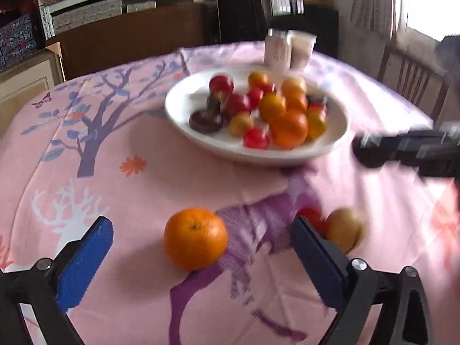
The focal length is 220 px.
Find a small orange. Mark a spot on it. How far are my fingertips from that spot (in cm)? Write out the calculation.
Where the fingertips would meet: at (200, 215), depth ≈ 13.1 cm
Small orange: at (196, 238), depth ≈ 13.4 cm
Forward = object depth - fingertip depth = 13.4 - 13.1 = 0.3 cm
Right of the fingertips ≈ -0.3 cm
Down from the fingertips ≈ 1.7 cm
Straight-line distance = sqrt(forward^2 + right^2 + down^2) = sqrt(0.3^2 + (-0.3)^2 + 1.7^2) = 1.8 cm
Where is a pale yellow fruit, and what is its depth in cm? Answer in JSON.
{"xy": [345, 230], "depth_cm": 13.8}
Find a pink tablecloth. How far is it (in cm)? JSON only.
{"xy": [133, 191], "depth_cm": 21.4}
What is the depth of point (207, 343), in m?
0.107
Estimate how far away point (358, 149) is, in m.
0.152
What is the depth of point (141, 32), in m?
0.966
